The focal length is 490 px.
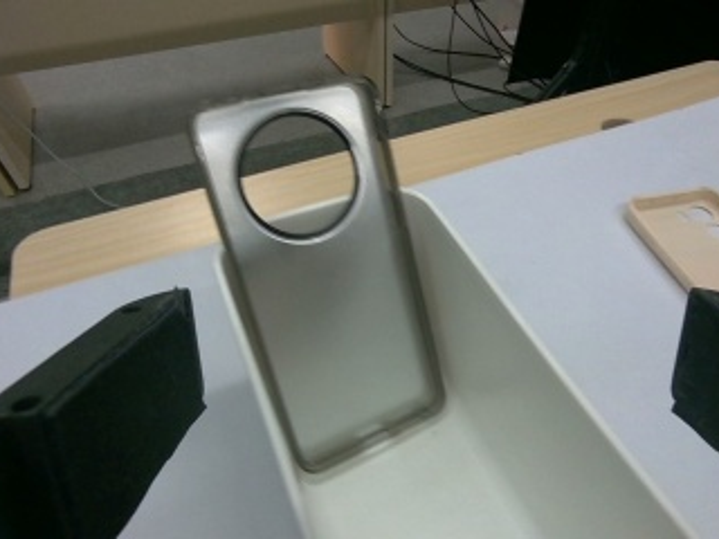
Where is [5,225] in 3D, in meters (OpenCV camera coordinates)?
(-0.991, -0.123, 1.444)

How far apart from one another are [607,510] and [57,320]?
31.0cm

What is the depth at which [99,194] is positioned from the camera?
1.53 m

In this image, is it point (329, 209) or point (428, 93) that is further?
point (428, 93)

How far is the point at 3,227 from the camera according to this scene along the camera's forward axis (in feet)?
4.72

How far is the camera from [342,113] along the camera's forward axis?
0.21 meters

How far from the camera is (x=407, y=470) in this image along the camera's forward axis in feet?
0.75

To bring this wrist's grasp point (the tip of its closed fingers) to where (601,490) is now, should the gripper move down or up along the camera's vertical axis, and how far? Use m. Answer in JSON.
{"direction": "down", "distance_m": 0.064}

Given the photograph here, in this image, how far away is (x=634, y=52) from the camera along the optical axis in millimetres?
1289

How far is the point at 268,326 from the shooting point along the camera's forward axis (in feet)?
0.69

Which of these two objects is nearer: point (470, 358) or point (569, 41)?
point (470, 358)

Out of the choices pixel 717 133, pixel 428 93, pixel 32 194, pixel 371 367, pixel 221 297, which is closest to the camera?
pixel 371 367

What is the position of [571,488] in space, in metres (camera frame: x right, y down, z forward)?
(0.076, 0.078, 0.168)

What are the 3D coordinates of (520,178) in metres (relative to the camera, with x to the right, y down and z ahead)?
(0.132, -0.075, 0.391)

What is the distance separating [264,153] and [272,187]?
1256 mm

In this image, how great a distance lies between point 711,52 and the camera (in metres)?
1.08

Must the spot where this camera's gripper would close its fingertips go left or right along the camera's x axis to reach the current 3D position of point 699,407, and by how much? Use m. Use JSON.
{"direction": "right", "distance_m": 0.041}

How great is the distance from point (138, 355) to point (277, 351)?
14.1cm

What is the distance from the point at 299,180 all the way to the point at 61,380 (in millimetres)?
386

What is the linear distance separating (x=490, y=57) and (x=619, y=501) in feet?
7.31

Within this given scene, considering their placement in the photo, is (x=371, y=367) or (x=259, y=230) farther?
(x=371, y=367)

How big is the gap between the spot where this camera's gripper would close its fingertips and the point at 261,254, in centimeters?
11.0

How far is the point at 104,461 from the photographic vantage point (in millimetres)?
66

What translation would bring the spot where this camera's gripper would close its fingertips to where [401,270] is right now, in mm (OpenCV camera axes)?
(1, -7, 116)

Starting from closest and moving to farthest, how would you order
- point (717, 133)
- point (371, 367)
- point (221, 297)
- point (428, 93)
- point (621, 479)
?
point (621, 479) → point (371, 367) → point (221, 297) → point (717, 133) → point (428, 93)

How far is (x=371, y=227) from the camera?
0.725ft

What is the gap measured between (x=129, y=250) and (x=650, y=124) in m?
0.47
